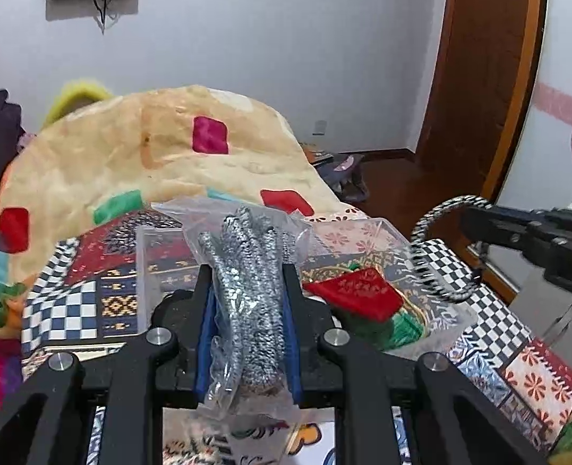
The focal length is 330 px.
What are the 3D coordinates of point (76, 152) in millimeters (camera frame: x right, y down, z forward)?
(-432, -157, 559)

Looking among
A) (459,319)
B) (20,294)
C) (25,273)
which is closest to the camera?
(459,319)

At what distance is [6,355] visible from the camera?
0.292m

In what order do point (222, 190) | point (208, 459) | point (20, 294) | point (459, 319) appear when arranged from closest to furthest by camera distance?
point (208, 459) → point (459, 319) → point (20, 294) → point (222, 190)

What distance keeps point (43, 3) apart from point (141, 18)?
18.14 inches

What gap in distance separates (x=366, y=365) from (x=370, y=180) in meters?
1.993

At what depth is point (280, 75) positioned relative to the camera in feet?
5.035

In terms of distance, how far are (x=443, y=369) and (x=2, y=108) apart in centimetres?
99.4

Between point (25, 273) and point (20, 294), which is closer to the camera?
point (20, 294)

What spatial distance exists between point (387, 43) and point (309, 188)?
1561mm

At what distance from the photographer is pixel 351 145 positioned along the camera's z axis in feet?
6.739

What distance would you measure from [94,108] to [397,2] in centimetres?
184.0

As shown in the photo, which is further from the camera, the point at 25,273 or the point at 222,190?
the point at 222,190

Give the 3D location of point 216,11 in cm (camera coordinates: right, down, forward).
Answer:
(-29.2, -97.9, 119.3)

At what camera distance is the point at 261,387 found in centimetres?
10.5

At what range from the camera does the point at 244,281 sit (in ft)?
0.387

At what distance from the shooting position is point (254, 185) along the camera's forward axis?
0.635 metres

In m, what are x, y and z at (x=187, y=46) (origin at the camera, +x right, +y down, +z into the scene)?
(-0.429, -0.824, 1.236)

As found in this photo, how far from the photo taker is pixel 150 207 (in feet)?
1.611

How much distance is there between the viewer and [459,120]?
71.96 inches

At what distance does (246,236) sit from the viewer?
0.127 m

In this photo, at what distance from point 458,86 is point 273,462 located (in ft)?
7.283

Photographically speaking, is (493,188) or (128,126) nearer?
(128,126)
